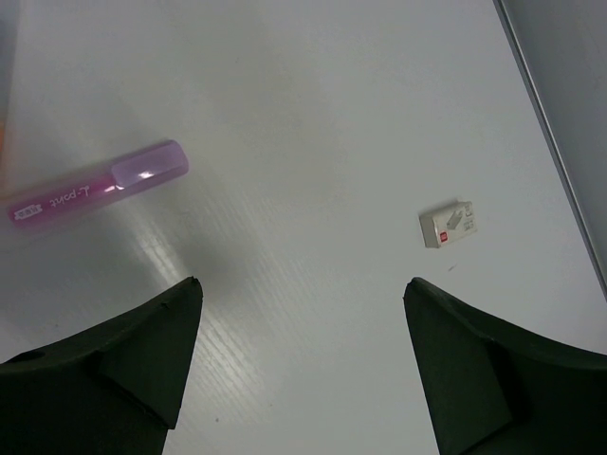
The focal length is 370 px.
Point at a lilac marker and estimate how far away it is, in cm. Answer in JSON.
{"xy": [156, 165], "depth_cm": 22.7}
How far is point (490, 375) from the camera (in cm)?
8.1
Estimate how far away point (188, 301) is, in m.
0.129
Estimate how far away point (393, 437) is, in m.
0.323
